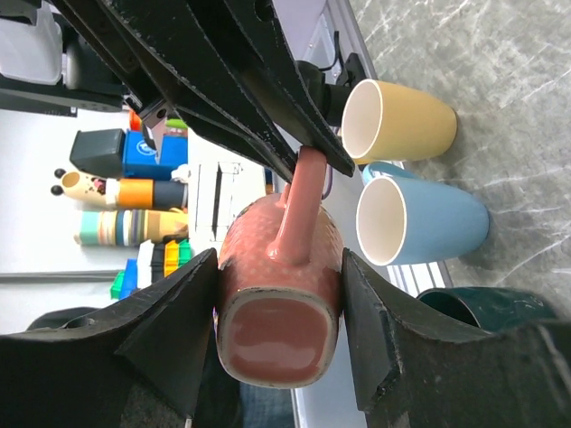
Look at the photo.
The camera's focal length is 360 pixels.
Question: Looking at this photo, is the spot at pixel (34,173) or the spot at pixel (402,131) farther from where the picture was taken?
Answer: The spot at pixel (34,173).

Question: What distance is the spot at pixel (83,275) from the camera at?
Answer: 2.45m.

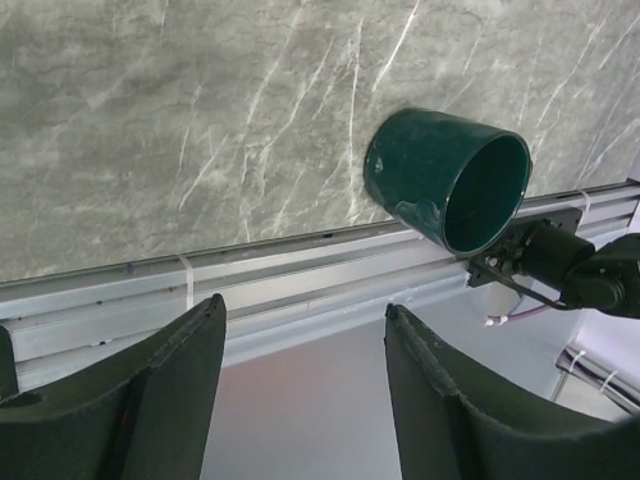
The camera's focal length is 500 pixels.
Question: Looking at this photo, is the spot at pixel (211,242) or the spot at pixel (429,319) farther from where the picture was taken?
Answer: The spot at pixel (429,319).

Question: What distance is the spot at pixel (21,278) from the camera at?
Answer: 0.26m.

